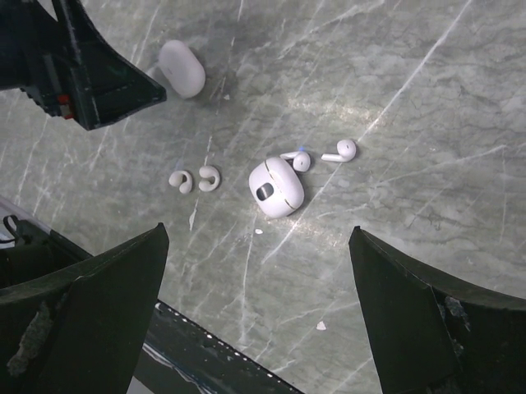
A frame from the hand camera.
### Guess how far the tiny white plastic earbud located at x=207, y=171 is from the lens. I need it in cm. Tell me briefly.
It's about 34.0 centimetres away.

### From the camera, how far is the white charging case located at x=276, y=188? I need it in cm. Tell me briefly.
Looks like 28.8 centimetres.

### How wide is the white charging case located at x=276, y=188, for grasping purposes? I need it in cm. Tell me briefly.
4.3 centimetres or so.

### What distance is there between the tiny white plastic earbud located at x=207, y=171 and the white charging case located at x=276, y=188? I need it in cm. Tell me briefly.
roughly 9.0 centimetres

